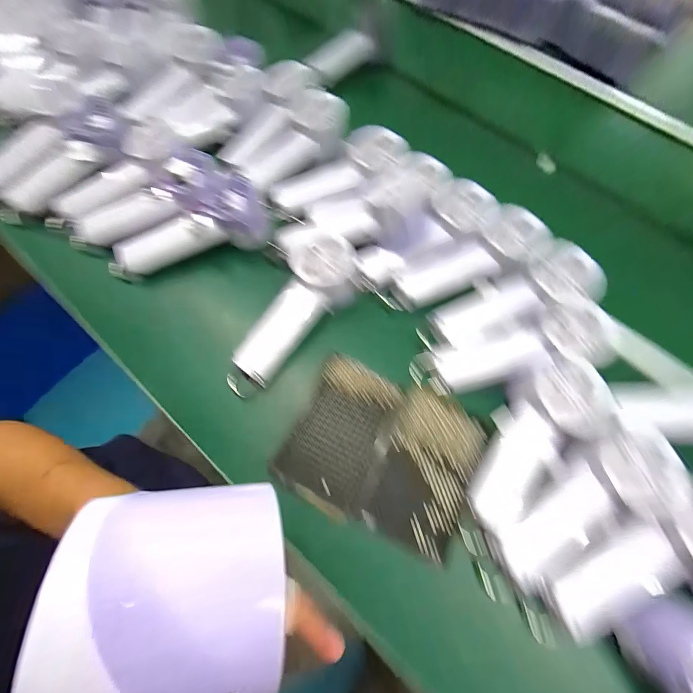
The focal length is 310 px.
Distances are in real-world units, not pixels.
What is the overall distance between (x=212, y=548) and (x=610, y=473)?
33.2 cm

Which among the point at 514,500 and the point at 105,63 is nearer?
the point at 514,500

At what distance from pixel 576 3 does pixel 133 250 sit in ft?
2.697

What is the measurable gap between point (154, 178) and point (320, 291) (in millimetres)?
249

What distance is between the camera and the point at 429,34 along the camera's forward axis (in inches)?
25.31

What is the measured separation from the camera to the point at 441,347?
1.153ft

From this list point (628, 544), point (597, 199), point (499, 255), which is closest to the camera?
point (628, 544)

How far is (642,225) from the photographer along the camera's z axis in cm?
52.5

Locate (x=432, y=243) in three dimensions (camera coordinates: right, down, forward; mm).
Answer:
(104, -124, 373)

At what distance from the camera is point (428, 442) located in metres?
0.314

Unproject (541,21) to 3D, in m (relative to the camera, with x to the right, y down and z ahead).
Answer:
(0.369, -0.614, 0.585)

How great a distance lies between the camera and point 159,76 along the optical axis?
0.464 metres

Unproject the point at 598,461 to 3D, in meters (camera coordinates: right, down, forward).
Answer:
(0.227, 0.104, 0.278)

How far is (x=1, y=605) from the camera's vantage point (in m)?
0.214

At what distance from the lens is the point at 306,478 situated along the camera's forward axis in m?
0.297

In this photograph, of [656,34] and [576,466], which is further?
[656,34]

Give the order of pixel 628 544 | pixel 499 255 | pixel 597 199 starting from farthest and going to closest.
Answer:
pixel 597 199 > pixel 499 255 > pixel 628 544

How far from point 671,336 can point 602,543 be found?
0.520m

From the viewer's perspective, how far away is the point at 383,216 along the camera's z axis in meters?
0.330

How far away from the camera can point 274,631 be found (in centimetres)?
9.5

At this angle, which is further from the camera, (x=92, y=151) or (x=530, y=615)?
(x=92, y=151)

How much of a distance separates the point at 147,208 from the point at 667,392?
0.609 metres
